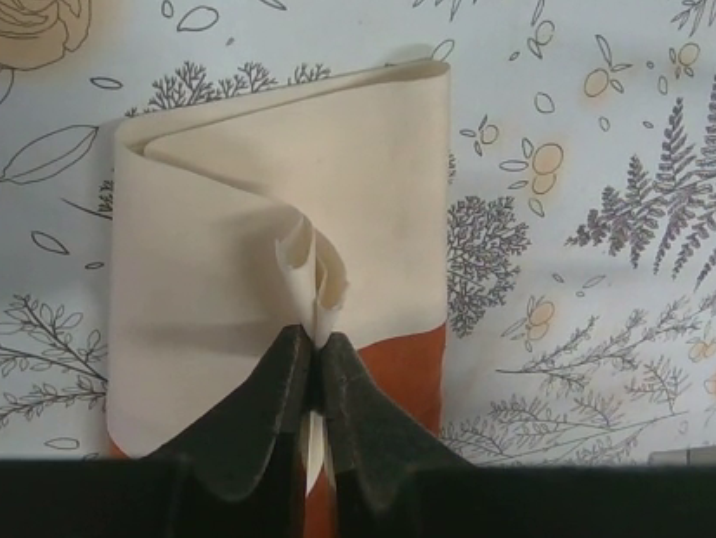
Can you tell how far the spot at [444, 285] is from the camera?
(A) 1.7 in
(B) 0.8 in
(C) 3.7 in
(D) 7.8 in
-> D
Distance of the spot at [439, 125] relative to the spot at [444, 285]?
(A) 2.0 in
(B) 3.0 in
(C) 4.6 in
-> A
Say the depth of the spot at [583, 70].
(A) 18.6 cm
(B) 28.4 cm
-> A
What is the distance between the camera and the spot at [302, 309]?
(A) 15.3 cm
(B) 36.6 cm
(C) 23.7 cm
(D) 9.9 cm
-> A
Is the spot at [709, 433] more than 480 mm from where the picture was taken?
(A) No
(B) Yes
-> A
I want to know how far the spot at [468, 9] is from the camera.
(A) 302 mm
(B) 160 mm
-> B
